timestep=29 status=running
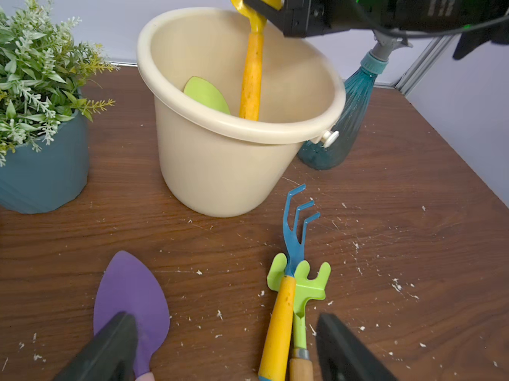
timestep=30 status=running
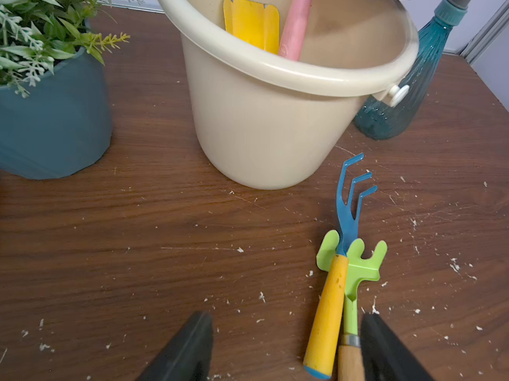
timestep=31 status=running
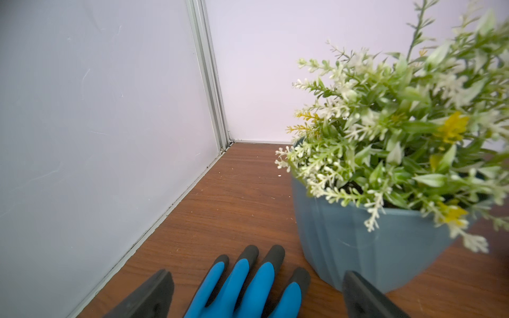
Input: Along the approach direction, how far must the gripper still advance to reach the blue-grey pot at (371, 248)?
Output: 0.9 inches
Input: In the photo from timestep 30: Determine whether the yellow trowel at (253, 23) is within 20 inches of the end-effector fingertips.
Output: yes
